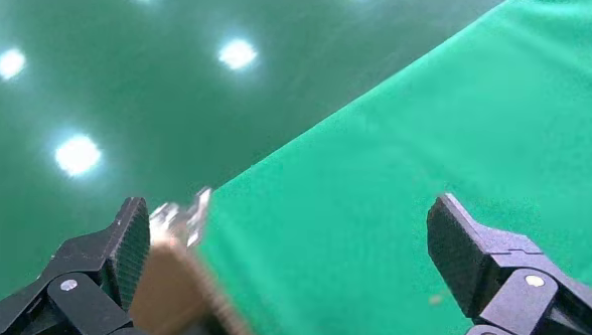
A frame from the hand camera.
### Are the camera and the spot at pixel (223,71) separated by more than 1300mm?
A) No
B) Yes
A)

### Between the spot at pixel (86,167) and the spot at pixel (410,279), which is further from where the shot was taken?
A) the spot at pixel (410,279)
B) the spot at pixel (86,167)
B)

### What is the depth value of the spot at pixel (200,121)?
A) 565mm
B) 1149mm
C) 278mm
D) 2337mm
A)

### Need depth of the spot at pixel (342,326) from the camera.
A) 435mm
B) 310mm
A)

